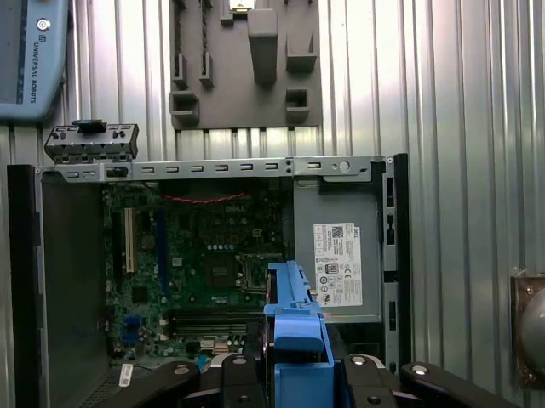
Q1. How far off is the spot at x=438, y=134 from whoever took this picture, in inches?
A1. Approximately 18.6 inches.

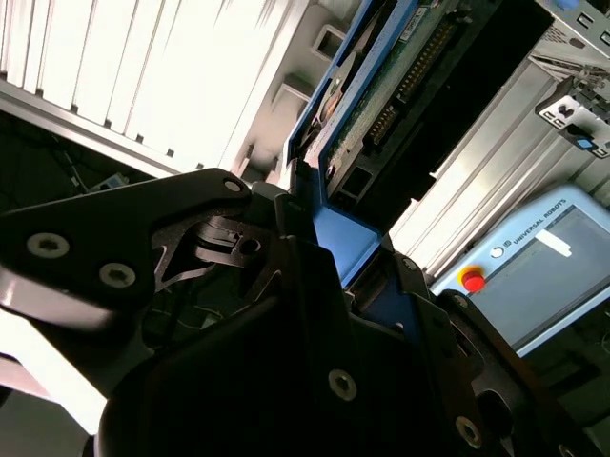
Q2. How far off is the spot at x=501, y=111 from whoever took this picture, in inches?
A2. Approximately 17.7 inches.

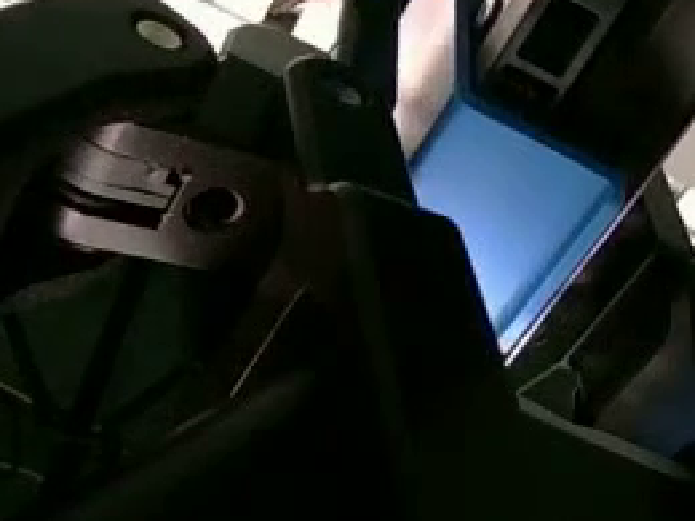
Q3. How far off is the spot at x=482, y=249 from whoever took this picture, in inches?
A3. Approximately 4.7 inches.

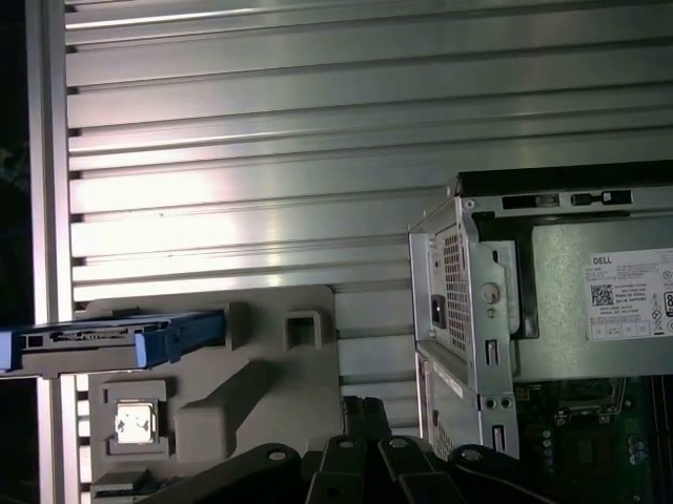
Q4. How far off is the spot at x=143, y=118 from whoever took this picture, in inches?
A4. Approximately 14.9 inches.

